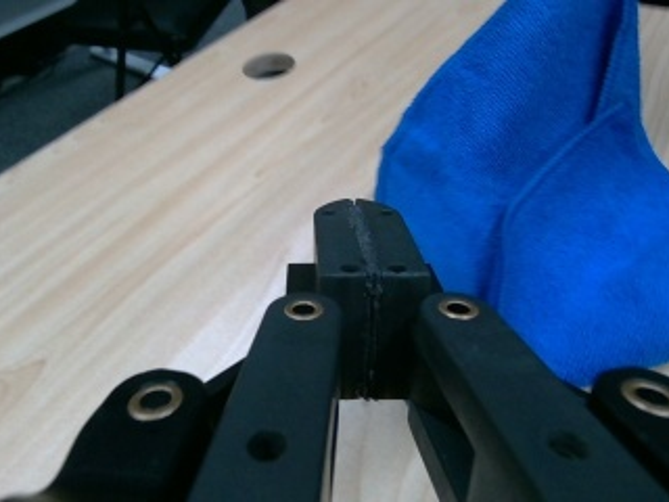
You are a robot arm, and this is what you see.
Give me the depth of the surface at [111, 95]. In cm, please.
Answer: 170.2 cm
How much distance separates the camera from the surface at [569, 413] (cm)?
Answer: 5.6 cm
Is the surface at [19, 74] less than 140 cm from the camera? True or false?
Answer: False
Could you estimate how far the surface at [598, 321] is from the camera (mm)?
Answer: 215 mm
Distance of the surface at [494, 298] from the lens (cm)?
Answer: 22.1 cm
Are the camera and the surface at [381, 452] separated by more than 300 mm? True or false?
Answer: False
